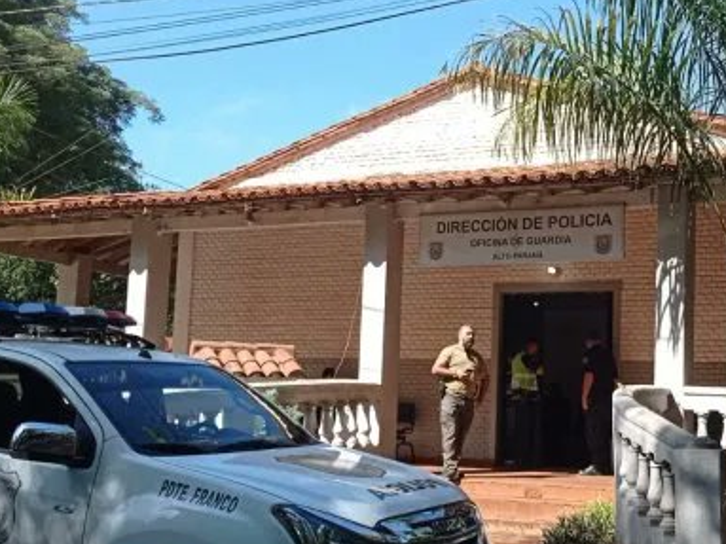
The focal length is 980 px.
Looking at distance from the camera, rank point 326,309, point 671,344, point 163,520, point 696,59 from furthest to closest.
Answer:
1. point 326,309
2. point 671,344
3. point 696,59
4. point 163,520

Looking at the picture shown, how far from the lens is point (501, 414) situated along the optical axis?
12.5 meters

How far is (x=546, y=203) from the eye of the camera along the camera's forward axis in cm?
1006

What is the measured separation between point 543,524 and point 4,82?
15.4m

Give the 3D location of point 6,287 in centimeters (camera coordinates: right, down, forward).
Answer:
(-852, 40, 2492)

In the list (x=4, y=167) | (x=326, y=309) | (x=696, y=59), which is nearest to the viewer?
(x=696, y=59)

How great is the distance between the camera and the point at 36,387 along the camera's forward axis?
4.65 metres

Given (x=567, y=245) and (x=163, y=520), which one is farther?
(x=567, y=245)

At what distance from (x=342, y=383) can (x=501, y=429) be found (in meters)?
3.08

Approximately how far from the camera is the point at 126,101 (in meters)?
32.7

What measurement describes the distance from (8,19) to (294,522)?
2673 cm

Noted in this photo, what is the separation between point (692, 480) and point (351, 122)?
11050mm

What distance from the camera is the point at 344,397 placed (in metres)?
10.4

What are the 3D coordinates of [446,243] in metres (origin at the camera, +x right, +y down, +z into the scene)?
(0.91, -0.31, 10.68)

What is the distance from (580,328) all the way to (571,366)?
0.50 m

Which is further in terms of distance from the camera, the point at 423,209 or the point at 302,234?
the point at 302,234

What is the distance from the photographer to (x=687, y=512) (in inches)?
196

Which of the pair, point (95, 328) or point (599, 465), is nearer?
point (95, 328)

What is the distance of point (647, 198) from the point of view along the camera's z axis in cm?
941

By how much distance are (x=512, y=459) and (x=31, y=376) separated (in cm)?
851

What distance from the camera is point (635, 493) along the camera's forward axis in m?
6.23

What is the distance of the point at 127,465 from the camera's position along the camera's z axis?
409cm

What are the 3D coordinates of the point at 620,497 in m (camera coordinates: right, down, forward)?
(1.79, 1.57, 6.60)
